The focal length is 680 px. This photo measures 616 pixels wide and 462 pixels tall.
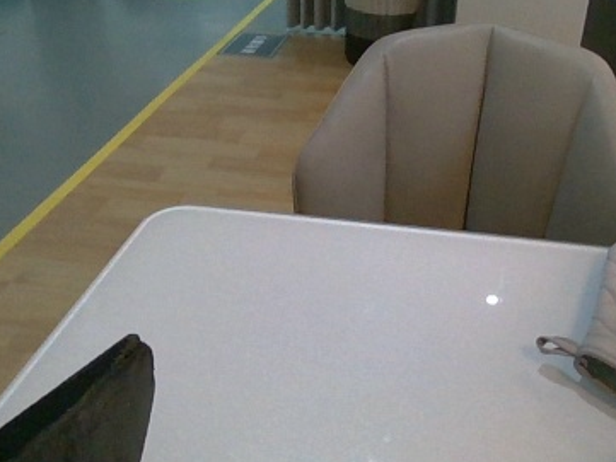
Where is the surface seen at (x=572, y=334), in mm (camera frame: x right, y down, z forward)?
(250, 99, 627)

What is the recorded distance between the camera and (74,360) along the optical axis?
24.40 inches

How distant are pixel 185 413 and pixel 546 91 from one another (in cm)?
58.5

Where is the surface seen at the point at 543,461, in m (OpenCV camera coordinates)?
(0.178, 0.174, 0.503)

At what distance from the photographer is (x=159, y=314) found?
2.213 feet

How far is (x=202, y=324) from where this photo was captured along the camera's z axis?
660 mm

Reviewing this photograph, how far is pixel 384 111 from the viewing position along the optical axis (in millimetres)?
896

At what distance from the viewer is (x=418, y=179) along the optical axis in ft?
3.036

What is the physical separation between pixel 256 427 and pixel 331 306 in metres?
0.167

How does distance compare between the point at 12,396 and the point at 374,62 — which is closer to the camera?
the point at 12,396

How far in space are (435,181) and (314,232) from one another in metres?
0.216

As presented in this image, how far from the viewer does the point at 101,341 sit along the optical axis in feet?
2.105

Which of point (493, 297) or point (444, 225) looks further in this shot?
point (444, 225)

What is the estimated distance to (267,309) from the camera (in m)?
0.678

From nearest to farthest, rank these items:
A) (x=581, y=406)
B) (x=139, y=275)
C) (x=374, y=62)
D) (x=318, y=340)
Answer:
(x=581, y=406) < (x=318, y=340) < (x=139, y=275) < (x=374, y=62)

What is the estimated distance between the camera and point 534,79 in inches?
33.09

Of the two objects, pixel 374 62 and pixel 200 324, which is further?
pixel 374 62

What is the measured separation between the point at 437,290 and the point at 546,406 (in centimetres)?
17.8

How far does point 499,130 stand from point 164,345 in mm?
509

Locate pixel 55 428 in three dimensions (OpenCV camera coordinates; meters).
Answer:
(-0.028, 0.022, 0.079)

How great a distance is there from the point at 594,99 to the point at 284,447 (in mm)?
573

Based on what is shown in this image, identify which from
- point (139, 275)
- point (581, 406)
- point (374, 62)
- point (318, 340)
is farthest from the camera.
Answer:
point (374, 62)

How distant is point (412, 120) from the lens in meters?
0.893
